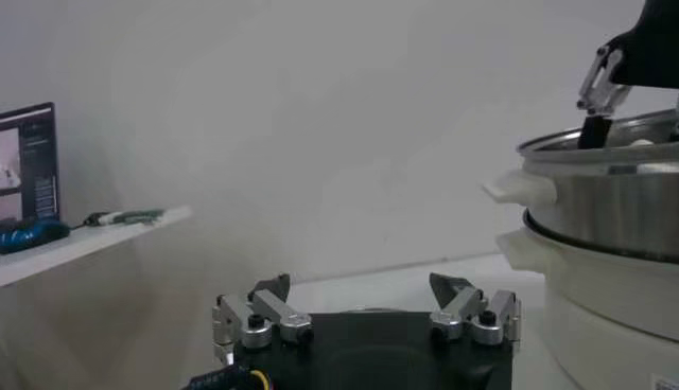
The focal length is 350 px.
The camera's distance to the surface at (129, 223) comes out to 50.5cm.
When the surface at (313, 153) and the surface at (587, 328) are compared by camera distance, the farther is the surface at (313, 153).
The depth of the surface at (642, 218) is 21.1cm.
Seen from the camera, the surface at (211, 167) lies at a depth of 72.2cm.
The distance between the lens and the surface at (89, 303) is 81.4cm.
